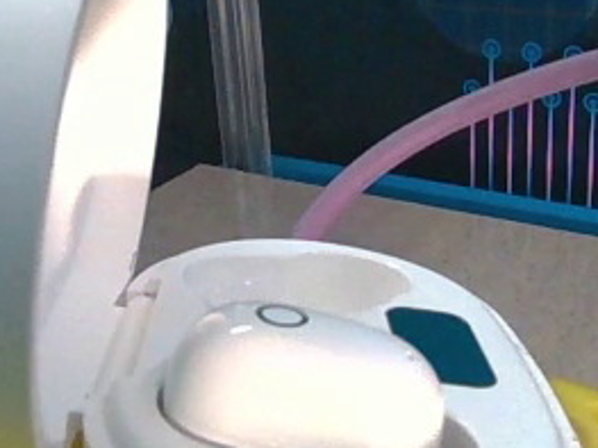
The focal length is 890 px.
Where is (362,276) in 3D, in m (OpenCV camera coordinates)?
(0.007, 0.005, 0.096)

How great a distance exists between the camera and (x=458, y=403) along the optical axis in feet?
0.237

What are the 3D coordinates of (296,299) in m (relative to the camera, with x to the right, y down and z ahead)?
(0.000, 0.007, 0.092)

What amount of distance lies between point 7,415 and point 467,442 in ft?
0.108

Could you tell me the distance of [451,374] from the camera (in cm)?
7.7

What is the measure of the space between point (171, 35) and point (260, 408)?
0.813 m

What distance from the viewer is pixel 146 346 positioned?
0.078 m

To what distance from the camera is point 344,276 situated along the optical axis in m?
0.096

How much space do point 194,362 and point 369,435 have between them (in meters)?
0.014

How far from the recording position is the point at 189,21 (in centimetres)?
86.1

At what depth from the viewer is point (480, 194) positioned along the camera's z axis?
822mm

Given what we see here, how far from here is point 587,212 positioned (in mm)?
772

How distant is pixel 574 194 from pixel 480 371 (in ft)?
2.414

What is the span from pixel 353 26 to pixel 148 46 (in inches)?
30.01

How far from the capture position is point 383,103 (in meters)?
0.849

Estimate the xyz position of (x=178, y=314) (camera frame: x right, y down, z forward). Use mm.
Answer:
(-11, 8, 84)

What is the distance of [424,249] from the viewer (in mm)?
714
